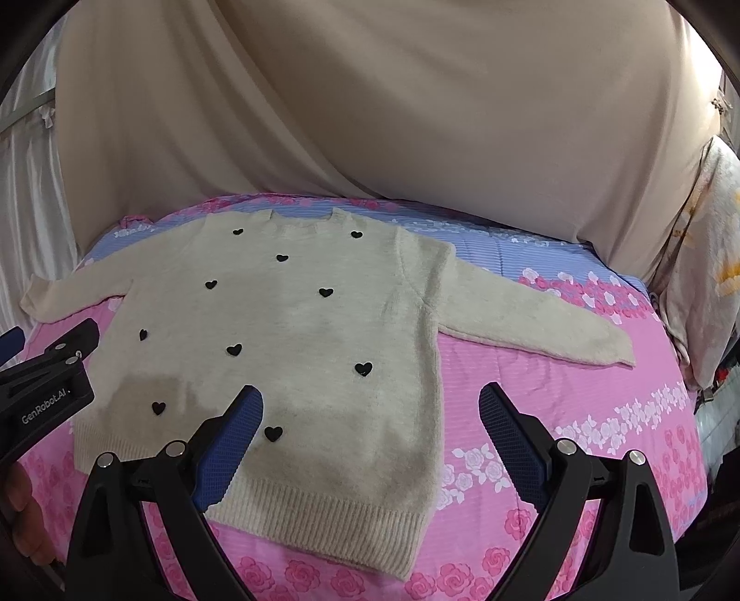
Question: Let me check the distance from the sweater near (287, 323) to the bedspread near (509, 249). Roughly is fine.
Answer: about 42 cm

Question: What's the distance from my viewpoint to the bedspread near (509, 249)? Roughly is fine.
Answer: about 49 cm

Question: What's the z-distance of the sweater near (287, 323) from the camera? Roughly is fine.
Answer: about 35 cm

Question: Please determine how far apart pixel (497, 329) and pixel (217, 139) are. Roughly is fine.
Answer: about 66 cm

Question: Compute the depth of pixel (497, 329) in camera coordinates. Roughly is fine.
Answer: about 37 cm

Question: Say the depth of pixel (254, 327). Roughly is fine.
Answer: about 34 cm

